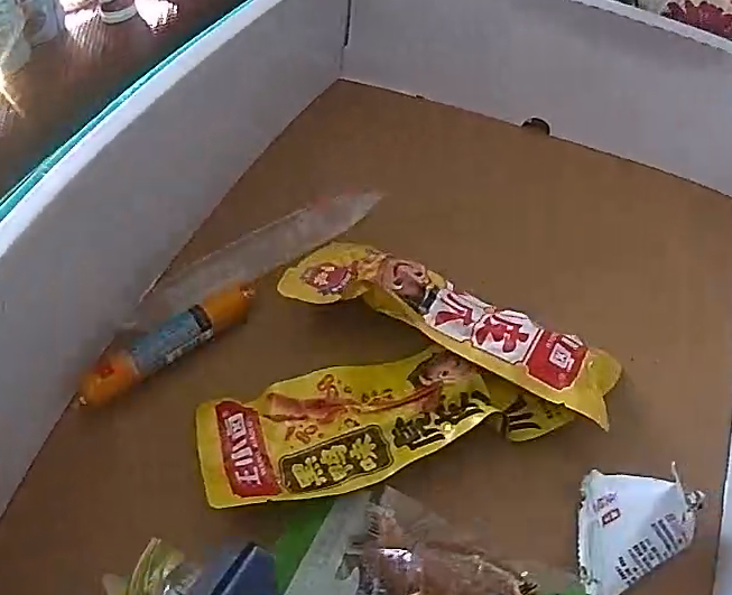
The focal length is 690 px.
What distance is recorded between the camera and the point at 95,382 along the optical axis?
0.30 metres

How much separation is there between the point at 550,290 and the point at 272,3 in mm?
219

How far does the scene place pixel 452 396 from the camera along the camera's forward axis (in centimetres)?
28.8

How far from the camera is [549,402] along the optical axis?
0.29 m

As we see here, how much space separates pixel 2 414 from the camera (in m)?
0.26

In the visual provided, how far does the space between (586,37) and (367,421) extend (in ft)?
0.86

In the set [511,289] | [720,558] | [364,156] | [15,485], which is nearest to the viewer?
[720,558]

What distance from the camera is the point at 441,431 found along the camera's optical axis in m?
0.28

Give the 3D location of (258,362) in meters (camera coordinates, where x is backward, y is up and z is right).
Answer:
(-0.316, -0.029, -0.050)

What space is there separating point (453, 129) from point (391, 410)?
8.63 inches

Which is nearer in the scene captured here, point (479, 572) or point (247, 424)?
point (479, 572)

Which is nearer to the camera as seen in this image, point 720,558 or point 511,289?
point 720,558

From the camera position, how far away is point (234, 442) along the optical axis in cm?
27.3

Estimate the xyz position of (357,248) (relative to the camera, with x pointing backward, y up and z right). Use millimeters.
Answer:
(-339, 24, -5)

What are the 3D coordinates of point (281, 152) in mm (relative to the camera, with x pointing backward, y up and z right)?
(-415, 87, -53)

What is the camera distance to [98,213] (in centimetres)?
28.5

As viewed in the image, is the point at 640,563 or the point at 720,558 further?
the point at 720,558

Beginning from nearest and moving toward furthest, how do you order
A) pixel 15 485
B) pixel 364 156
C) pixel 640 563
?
pixel 640 563 → pixel 15 485 → pixel 364 156

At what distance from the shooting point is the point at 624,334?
329 mm

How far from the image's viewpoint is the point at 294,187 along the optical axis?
396 mm

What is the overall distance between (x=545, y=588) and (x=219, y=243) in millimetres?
236

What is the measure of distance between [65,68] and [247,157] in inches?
14.33

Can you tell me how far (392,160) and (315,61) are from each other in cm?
9.0
